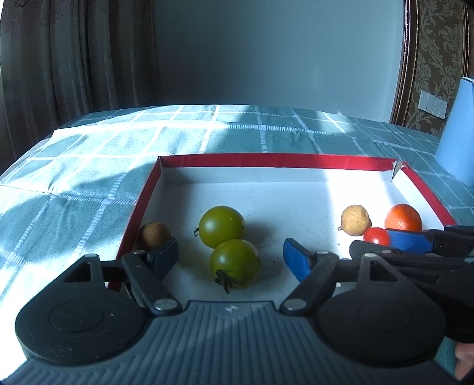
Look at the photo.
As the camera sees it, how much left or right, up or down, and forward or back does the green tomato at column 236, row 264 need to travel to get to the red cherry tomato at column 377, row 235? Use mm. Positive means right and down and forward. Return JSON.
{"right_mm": 123, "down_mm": -6, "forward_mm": 26}
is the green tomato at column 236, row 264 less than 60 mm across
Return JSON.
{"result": true}
